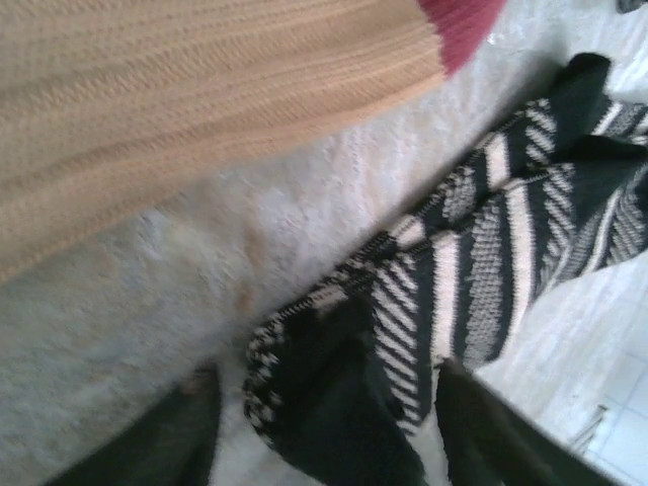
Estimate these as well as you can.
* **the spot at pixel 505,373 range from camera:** 22.7 centimeters.
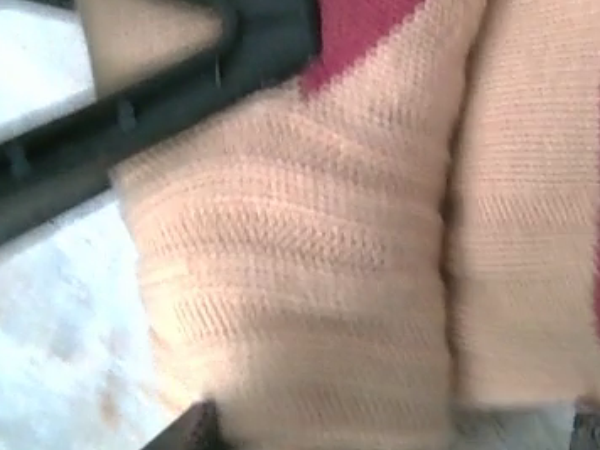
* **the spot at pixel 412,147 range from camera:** 9.5 centimeters.
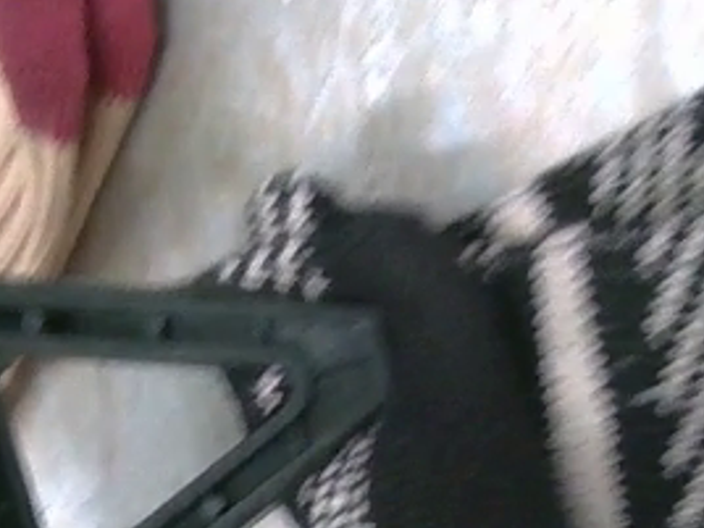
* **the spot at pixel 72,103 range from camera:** 19.8 centimeters.
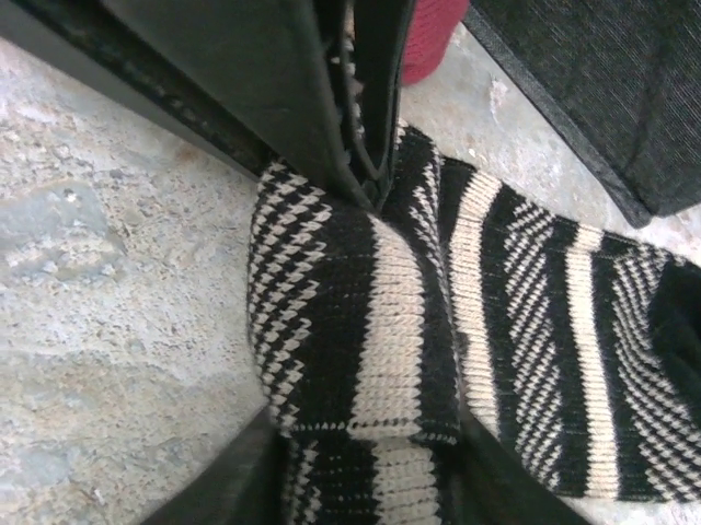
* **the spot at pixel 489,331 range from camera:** 12.7 centimeters.
